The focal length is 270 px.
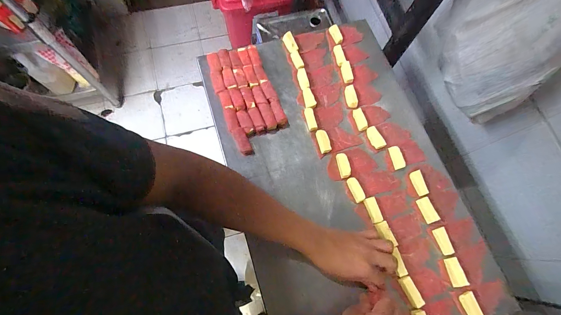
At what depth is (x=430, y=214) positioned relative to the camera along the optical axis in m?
0.514

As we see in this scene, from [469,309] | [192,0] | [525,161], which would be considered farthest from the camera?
[192,0]

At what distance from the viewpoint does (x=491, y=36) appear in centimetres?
50.0

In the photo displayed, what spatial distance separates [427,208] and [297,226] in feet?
0.927

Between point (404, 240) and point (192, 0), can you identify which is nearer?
point (404, 240)

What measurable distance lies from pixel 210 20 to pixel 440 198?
6.227 ft

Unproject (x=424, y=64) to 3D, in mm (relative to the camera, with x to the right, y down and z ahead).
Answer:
(427, -279, 799)

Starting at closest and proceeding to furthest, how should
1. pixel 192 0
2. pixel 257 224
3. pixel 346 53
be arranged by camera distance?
pixel 257 224, pixel 346 53, pixel 192 0

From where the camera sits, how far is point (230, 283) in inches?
18.25

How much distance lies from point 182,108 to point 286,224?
56.85 inches

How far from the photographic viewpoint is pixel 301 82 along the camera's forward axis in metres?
0.599

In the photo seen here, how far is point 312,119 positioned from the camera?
0.569m

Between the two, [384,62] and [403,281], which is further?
[384,62]

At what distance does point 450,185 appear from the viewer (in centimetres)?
55.4

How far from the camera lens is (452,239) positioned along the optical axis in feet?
1.651

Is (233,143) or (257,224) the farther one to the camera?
(233,143)

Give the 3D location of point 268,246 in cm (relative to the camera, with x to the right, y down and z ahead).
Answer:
(-2.1, 15.8, 47.4)

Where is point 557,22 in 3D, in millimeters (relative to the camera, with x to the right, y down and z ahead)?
(414, -202, 405)

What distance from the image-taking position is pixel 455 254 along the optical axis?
0.494m

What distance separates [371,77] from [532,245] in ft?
1.936

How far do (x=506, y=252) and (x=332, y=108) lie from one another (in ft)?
2.048

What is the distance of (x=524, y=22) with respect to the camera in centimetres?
44.5

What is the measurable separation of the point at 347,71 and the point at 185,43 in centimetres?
143.7
